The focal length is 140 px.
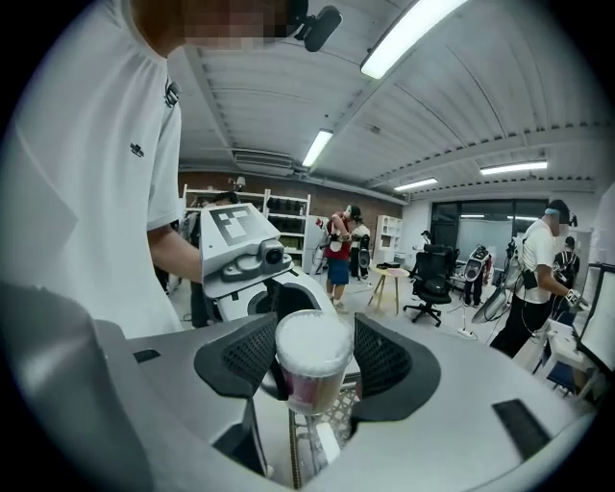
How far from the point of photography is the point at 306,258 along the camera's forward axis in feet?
12.351

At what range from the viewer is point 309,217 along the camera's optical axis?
143.59 inches

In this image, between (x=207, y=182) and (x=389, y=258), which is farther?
(x=389, y=258)

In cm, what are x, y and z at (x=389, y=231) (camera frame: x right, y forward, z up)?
(269.2, 476.3, 47.4)

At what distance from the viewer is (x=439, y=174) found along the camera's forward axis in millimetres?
2722

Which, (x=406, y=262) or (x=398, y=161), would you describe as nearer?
(x=398, y=161)

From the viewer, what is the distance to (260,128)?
2.151 m

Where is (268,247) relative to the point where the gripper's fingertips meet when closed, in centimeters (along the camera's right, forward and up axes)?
(-3.9, 4.2, 5.0)

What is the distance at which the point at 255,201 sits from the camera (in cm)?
357.4

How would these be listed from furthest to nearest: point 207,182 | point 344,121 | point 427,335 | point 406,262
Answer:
point 406,262 → point 207,182 → point 344,121 → point 427,335

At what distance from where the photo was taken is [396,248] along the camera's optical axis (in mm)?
4971

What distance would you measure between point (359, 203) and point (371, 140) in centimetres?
241.3

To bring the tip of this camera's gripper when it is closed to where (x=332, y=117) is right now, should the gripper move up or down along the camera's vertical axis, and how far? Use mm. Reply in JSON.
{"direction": "up", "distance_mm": 2011}

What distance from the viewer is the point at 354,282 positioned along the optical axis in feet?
11.084

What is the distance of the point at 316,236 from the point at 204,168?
3.695 meters

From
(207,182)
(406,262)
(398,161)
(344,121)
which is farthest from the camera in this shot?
(406,262)

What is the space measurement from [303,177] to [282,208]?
3.787ft

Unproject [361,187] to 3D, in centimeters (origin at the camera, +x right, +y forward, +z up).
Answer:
(150.0, 418.9, 174.5)

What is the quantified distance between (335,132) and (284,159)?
1561mm

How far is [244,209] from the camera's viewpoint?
0.170 m

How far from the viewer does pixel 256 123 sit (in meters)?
2.015

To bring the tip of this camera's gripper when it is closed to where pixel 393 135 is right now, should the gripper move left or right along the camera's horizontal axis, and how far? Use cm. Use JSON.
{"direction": "right", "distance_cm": 136.6}

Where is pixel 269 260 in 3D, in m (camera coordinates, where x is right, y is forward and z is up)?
(-0.047, 0.153, -0.018)

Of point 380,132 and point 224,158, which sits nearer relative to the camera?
point 380,132

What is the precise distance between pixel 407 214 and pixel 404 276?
4.074 metres

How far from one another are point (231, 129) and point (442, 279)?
4.582 meters

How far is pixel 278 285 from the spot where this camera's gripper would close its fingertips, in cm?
5.7
